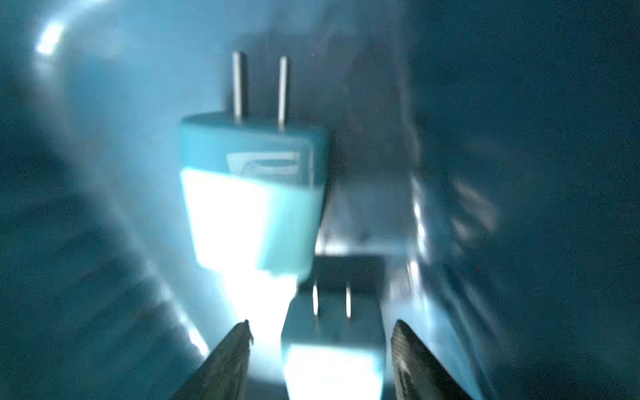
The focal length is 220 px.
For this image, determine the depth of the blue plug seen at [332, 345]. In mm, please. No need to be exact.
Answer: 86 millimetres
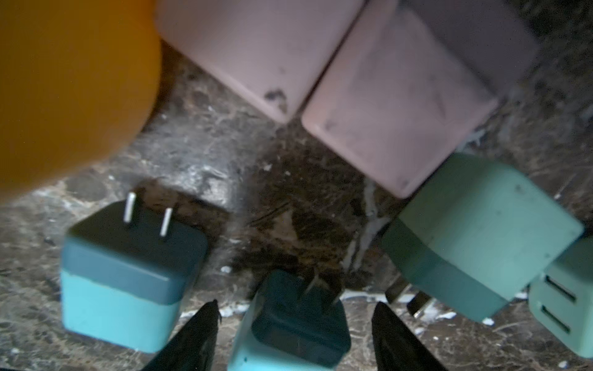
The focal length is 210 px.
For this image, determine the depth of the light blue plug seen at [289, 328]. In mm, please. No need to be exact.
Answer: 82 millimetres
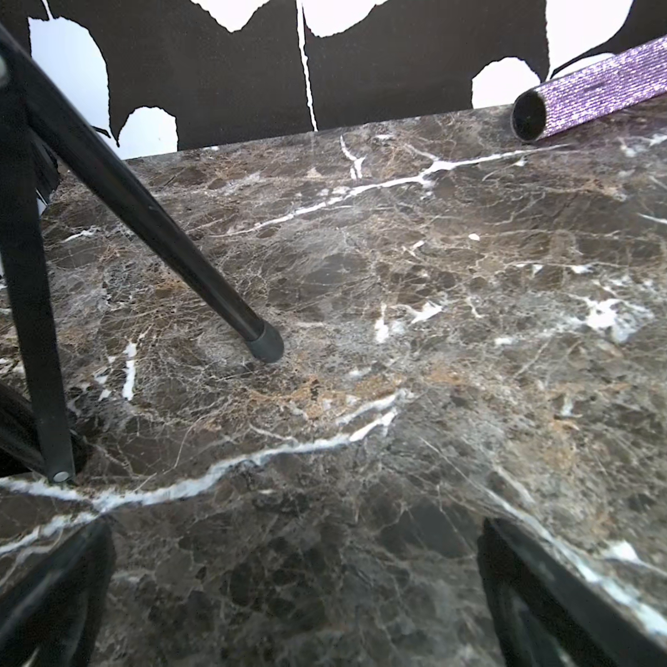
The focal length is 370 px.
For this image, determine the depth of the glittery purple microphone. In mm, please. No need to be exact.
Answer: 294 millimetres
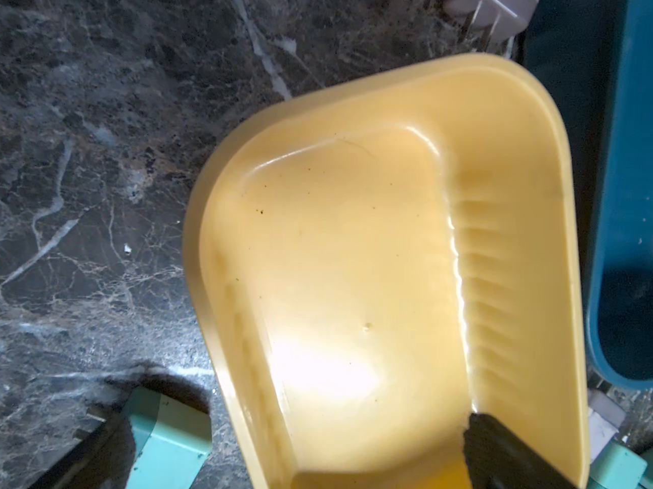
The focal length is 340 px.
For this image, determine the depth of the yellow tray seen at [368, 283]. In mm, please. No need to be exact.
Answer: 201 millimetres
